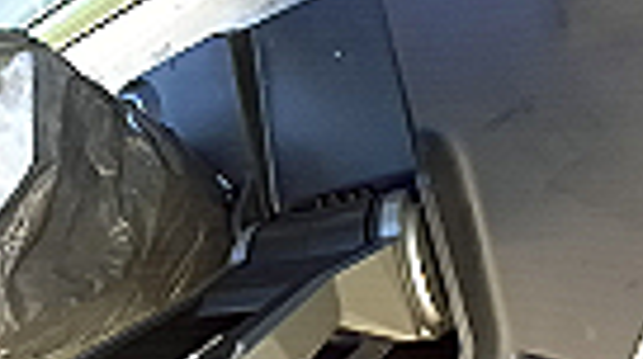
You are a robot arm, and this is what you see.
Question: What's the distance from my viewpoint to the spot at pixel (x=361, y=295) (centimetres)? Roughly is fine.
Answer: 29 centimetres

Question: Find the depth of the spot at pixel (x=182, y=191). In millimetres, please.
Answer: 385 millimetres

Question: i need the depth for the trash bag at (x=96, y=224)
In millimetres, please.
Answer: 322 millimetres

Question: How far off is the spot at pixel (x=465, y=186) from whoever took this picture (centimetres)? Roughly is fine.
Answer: 38 centimetres

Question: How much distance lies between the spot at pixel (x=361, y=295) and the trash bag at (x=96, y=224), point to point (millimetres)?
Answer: 203 millimetres

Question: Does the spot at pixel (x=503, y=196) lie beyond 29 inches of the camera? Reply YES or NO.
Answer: NO

